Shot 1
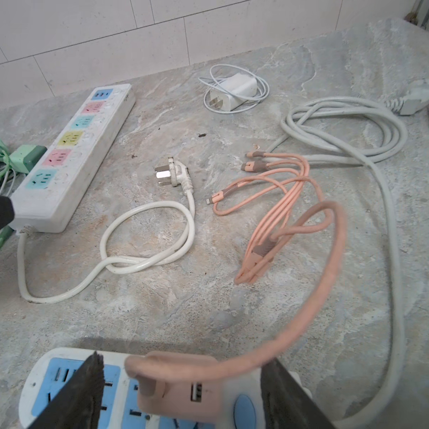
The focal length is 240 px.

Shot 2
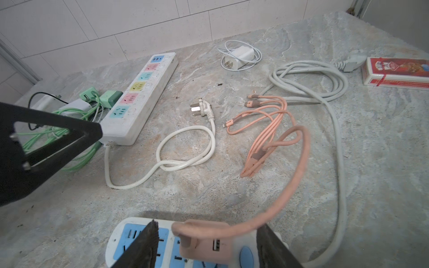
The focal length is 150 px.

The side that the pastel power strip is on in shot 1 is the left.
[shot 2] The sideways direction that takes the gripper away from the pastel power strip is right.
